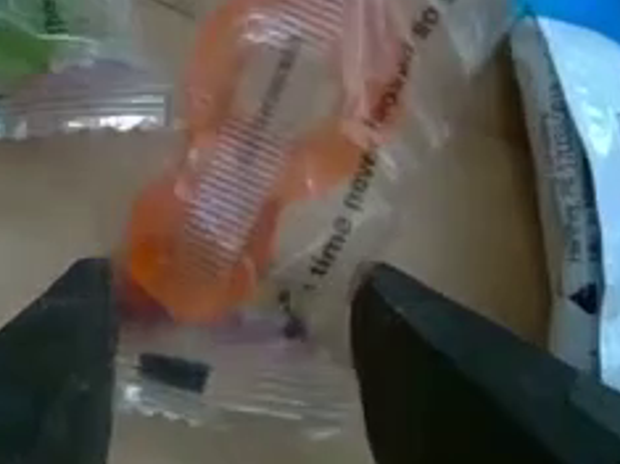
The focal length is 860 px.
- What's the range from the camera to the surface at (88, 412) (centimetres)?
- About 8.3 cm
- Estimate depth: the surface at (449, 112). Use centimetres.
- About 12.6 cm
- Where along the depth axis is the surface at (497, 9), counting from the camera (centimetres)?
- About 13.0 cm
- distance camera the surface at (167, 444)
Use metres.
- About 0.110 m
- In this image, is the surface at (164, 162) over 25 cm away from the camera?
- No
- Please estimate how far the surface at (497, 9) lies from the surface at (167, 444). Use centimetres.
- About 7.8 cm
